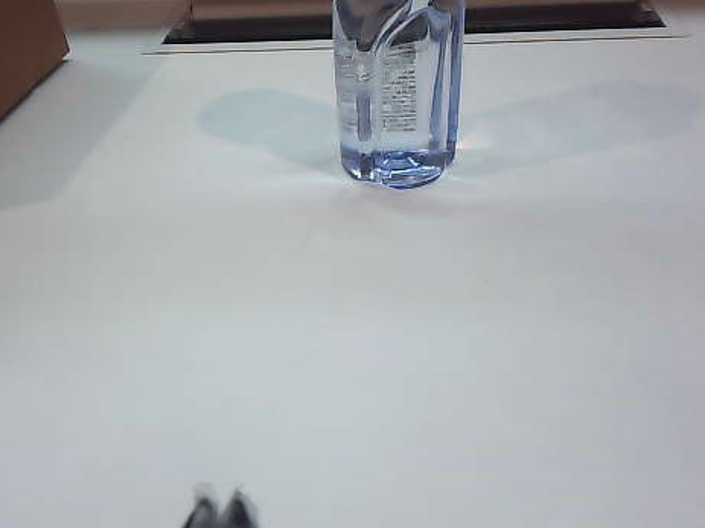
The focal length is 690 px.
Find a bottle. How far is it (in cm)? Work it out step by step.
Position in the image: (398, 26)
Edge pixels: (332, 31), (463, 31)
Apparent span = 463 - 332 = 131 px
True span ≈ 6.1 cm
Depth = focal length · true span / apparent span = 690 · 6.1 / 131 = 32.1 cm
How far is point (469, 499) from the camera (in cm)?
21.8
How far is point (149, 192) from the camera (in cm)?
37.8
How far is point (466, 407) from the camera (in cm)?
24.6
